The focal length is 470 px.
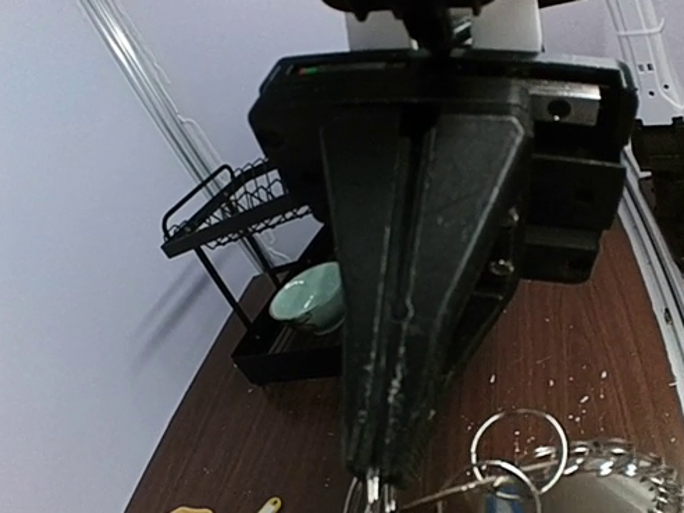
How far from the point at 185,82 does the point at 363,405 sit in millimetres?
882

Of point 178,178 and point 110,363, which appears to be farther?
point 178,178

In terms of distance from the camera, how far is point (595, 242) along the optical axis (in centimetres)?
12.3

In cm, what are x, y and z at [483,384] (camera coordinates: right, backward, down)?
(14.5, -45.5, 13.2)

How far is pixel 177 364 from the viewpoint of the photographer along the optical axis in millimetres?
755

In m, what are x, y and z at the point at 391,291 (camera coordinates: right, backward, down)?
(0.009, -0.089, 0.007)

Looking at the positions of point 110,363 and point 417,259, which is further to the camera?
point 110,363

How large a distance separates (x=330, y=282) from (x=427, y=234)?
1.765 feet

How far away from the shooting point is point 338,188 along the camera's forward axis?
0.324 feet

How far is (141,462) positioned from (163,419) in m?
0.084

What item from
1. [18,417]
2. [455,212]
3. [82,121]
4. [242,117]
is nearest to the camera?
[455,212]

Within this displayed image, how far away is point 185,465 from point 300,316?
0.888ft

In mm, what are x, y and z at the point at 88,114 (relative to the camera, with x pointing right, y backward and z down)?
(-445, -717, -252)

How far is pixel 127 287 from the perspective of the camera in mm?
712

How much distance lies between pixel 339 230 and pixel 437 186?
21mm

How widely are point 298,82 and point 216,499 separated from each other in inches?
20.92

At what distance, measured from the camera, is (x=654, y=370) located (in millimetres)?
355

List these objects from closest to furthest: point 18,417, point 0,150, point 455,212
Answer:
point 455,212, point 18,417, point 0,150

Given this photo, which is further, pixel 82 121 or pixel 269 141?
pixel 82 121

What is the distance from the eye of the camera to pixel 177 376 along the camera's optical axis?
0.745 metres

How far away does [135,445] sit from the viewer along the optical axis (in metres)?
0.631

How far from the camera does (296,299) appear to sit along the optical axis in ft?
2.061

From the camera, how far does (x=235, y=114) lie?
2.775 ft
